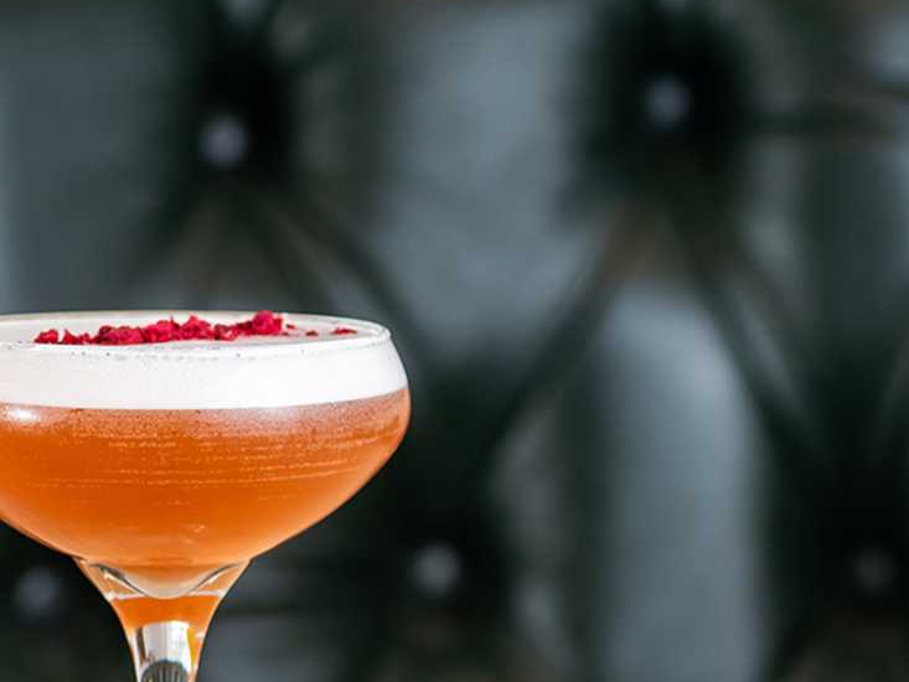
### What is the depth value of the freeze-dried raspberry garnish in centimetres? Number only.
83.7

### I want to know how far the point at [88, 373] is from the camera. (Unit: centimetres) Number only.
81.4

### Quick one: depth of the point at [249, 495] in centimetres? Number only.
83.2

